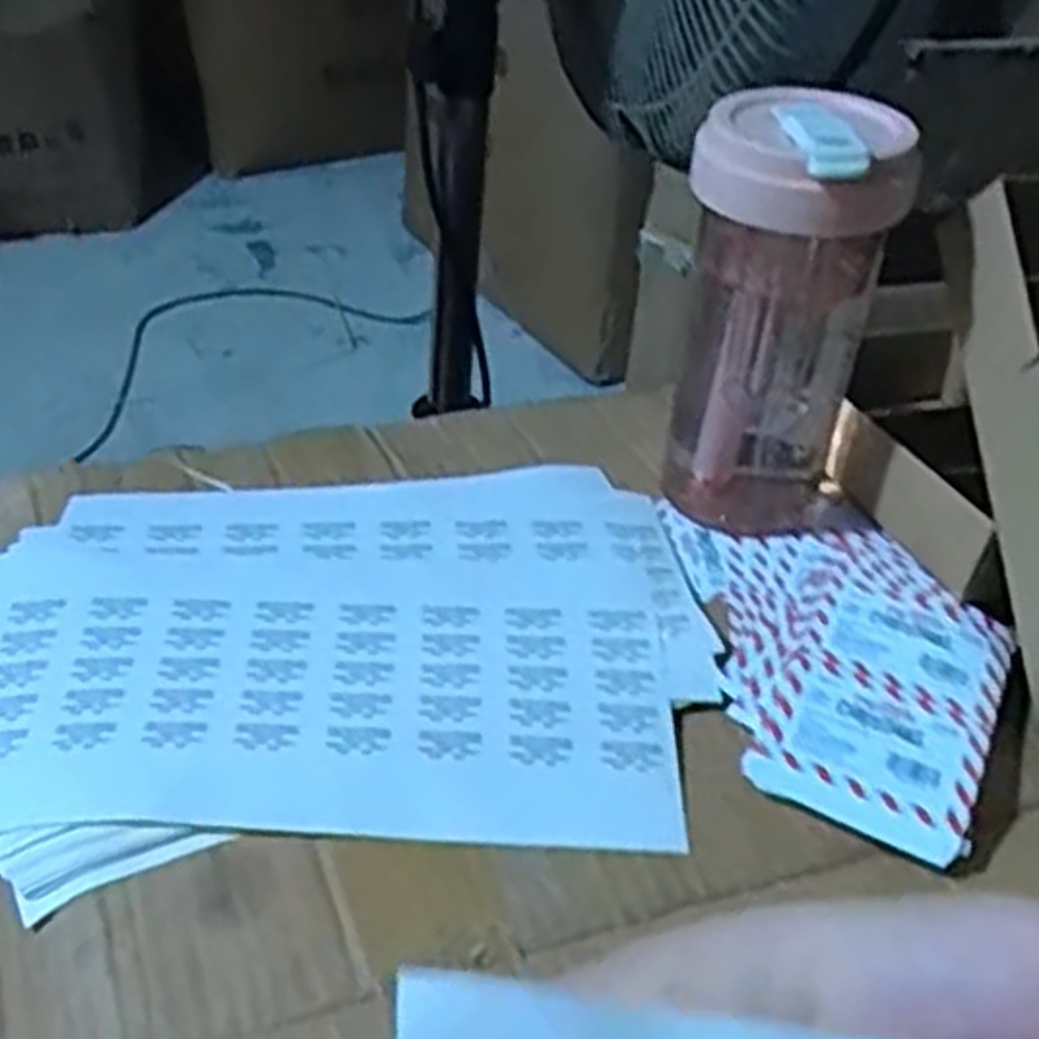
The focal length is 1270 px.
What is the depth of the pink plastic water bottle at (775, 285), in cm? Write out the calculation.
Opposite edges: (819, 89), (743, 537)
Real span ≈ 19.0 cm
Apparent span = √((819 - 743)² + (537 - 89)²) = 454 px
Distance from the camera = focal length × real span / apparent span = 1270 × 19.0 / 454 = 53.1 cm
